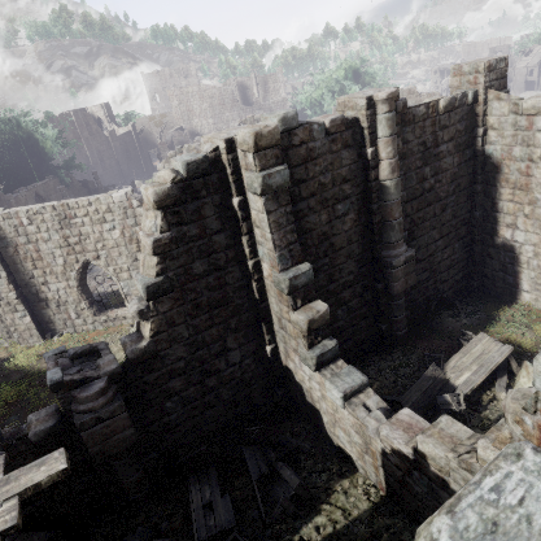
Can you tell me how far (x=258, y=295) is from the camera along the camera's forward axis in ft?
36.4

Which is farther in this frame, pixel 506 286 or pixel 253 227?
pixel 506 286

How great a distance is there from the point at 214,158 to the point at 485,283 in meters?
12.1

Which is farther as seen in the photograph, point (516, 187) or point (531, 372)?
point (516, 187)

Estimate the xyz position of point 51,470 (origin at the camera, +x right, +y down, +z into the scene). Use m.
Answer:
(-2.18, 2.00, 4.34)

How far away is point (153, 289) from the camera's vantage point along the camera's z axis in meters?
9.80

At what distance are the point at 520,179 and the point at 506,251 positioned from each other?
8.95ft

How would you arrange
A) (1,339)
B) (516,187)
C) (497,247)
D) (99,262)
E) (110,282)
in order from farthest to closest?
(110,282) > (1,339) > (99,262) > (497,247) > (516,187)

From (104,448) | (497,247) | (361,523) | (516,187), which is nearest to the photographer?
(361,523)

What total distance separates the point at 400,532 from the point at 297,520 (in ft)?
7.42

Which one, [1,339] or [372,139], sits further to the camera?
[1,339]

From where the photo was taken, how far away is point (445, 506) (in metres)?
1.46

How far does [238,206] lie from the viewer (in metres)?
10.00

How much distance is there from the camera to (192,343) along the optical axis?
427 inches

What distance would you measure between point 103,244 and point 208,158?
463 inches

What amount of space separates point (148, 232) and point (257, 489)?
6.67m

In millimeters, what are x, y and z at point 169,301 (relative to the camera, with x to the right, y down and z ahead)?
(-2407, 744, 10191)

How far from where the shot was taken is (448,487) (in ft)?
23.2

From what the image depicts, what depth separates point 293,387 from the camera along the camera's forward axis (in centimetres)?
1201

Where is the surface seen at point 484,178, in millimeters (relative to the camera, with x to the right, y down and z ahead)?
(7696, -3312, 14361)

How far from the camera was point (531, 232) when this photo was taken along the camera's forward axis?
44.4 feet

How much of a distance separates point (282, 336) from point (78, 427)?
5.13m

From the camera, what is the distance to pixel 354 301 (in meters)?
13.4
